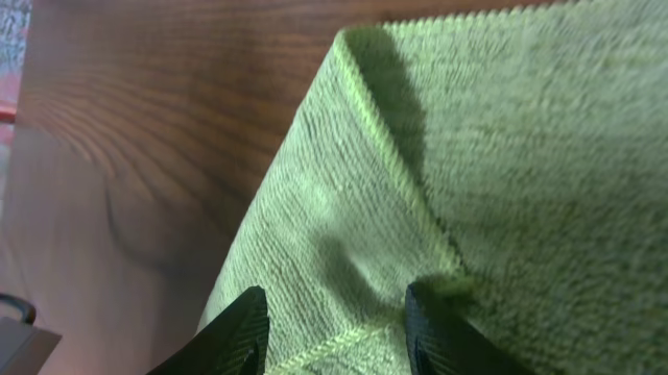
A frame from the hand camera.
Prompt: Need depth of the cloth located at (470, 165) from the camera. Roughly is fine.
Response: 3 inches

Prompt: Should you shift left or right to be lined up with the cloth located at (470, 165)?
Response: right

